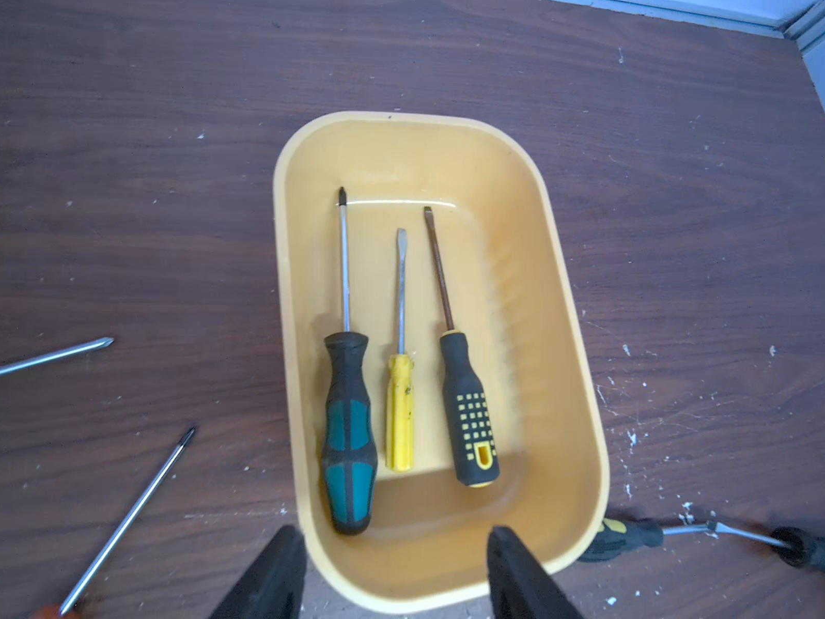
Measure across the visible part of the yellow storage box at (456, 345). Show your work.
Physical size: about 16.5 cm
Endpoints: (286, 381), (578, 320)
Size in pixels = sqrt((578 - 286)^2 + (381 - 320)^2) = 298 px
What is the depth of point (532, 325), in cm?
23.1
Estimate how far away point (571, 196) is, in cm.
31.9
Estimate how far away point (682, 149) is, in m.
0.37
